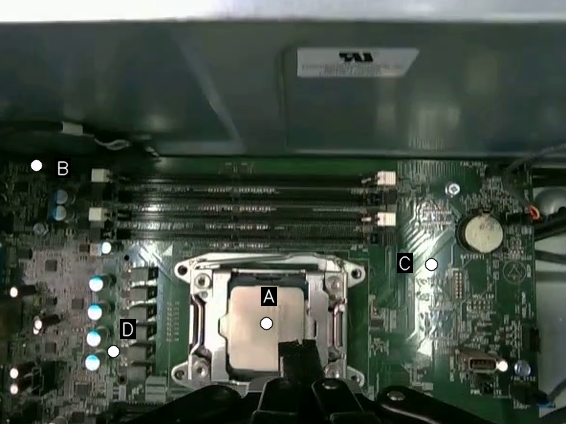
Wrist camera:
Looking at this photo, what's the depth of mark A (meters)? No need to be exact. 0.20 meters
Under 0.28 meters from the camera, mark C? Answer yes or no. yes
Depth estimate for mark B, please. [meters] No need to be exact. 0.21 meters
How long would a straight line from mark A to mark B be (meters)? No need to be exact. 0.16 meters
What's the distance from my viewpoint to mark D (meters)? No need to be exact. 0.20 meters
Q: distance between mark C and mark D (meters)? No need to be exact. 0.18 meters
